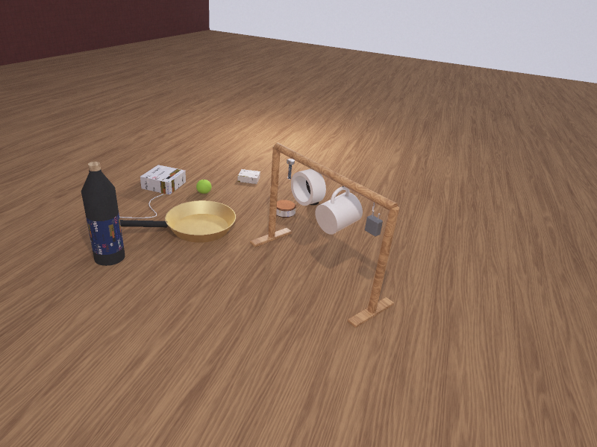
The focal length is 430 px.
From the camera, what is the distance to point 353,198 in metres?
1.179

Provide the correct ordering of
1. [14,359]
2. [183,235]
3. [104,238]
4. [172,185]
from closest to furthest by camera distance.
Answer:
[14,359] → [104,238] → [183,235] → [172,185]

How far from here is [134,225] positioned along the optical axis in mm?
1406

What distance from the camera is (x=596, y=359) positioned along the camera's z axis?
1127mm

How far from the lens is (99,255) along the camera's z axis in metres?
1.278

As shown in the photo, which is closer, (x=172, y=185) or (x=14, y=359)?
(x=14, y=359)

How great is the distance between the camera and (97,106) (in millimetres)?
2615

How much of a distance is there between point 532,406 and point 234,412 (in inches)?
26.39

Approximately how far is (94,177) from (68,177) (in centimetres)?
71.4

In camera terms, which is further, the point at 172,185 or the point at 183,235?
the point at 172,185

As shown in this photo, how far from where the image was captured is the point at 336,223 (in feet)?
3.744

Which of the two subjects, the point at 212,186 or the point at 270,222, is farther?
the point at 212,186

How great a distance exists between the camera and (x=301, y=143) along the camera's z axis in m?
2.344

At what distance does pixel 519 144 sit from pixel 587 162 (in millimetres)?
370

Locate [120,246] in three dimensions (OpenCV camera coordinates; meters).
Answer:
(-0.535, 0.071, 1.300)

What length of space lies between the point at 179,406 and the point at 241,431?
14.5 centimetres

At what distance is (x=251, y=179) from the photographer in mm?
1856

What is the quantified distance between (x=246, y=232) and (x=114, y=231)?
1.441 feet

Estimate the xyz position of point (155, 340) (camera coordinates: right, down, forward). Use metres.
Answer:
(-0.350, 0.288, 1.059)

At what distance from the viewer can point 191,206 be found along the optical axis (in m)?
1.587

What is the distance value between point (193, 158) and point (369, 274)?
1100 mm

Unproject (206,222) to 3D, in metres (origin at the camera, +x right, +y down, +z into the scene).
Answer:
(-0.330, -0.004, 1.550)

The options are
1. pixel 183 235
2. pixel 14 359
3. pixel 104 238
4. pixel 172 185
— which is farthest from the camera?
pixel 172 185
